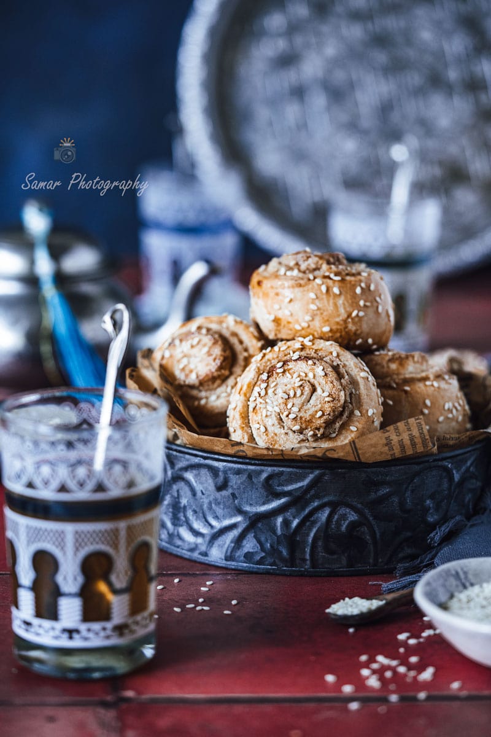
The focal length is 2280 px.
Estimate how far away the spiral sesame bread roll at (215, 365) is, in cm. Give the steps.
Edge pixels: (247, 322), (196, 425)
Real size across the line of sight ≈ 5.2 cm
Size in pixels = √((247 − 196)² + (425 − 322)²) = 115 px
Distance = focal length × real size ÷ size in pixels = 2280 × 5.2 ÷ 115 = 103.1 cm
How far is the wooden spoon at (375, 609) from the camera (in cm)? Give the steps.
Edge pixels: (327, 615), (413, 599)
Real size across the line of sight ≈ 3.6 cm
Size in pixels = √((413 − 327)² + (615 − 599)²) = 87 px
Distance = focal length × real size ÷ size in pixels = 2280 × 3.6 ÷ 87 = 94.3 cm
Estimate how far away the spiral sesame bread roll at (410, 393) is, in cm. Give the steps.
Edge pixels: (362, 356), (470, 428)
Real size across the line of sight ≈ 5.8 cm
Size in pixels = √((470 − 362)² + (428 − 356)²) = 130 px
Distance = focal length × real size ÷ size in pixels = 2280 × 5.8 ÷ 130 = 101.7 cm
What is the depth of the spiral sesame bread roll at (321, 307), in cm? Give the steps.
Edge pixels: (249, 288), (393, 309)
Real size across the line of sight ≈ 6.6 cm
Size in pixels = √((393 − 249)² + (309 − 288)²) = 146 px
Distance = focal length × real size ÷ size in pixels = 2280 × 6.6 ÷ 146 = 103.1 cm
